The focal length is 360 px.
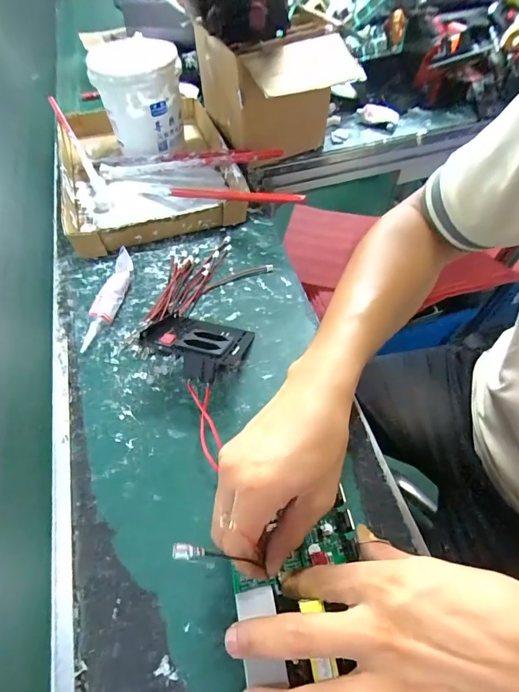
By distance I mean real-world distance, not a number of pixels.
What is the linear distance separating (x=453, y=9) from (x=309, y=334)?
0.635 m

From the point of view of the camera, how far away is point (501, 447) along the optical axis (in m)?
0.383

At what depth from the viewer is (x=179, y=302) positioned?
416 mm

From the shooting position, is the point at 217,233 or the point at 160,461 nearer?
the point at 160,461

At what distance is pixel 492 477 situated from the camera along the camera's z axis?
0.423m

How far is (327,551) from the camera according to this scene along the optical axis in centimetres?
27.6

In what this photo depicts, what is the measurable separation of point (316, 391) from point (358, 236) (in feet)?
3.143

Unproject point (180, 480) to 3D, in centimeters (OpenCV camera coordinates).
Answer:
(-6.9, 11.7, 30.9)

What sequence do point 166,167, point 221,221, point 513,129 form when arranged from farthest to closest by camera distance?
point 166,167, point 221,221, point 513,129

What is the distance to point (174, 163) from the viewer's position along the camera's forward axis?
533 mm

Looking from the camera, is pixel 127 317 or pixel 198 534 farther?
pixel 127 317

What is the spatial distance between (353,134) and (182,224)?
332mm

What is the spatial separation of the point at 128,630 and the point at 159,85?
0.607 m

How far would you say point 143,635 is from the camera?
0.826 feet

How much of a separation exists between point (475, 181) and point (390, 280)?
0.312 feet

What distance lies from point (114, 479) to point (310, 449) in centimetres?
19.2

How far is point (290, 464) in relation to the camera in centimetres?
21.0

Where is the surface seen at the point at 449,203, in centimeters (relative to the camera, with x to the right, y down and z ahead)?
(15.8, -11.9, 31.1)

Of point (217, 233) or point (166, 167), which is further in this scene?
point (166, 167)

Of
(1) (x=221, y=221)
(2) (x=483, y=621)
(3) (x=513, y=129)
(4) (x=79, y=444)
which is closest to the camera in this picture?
(2) (x=483, y=621)

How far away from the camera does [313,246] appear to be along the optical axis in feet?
3.474

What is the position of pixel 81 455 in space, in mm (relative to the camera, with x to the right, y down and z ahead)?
(-163, 100, 324)

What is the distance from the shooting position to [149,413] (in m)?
0.346
